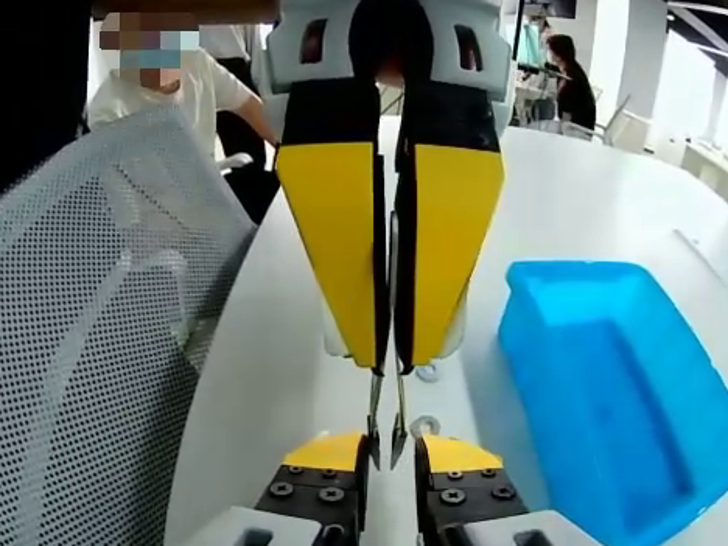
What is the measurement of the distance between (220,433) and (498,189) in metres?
0.174

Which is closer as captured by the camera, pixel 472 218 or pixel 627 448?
pixel 472 218

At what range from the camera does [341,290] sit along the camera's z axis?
0.065 metres

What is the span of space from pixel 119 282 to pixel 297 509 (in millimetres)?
196

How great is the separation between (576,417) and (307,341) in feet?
0.521

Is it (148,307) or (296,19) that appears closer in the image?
(296,19)

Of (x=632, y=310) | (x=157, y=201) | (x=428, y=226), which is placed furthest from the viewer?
(x=157, y=201)

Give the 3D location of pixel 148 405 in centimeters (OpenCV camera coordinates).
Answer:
(-14.1, 8.2, 16.6)

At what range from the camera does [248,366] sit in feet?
0.620

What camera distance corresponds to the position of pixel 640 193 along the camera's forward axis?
42.6cm

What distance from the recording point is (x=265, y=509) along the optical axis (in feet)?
0.191

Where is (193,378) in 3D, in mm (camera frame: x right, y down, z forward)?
(-128, 76, 212)

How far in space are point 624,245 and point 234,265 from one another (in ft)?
1.374

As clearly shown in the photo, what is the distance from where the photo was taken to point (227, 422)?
158 millimetres

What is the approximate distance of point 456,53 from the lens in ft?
0.250

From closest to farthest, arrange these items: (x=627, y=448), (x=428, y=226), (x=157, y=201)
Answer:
(x=428, y=226)
(x=627, y=448)
(x=157, y=201)

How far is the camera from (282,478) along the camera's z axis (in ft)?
0.241

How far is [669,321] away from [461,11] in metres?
0.213

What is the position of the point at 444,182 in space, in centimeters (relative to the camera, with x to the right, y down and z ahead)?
(1.7, -1.9, 6.6)

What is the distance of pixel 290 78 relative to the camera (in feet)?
0.244

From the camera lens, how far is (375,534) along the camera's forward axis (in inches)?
4.43

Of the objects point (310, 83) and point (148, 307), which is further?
point (148, 307)

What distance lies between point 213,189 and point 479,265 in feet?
0.814
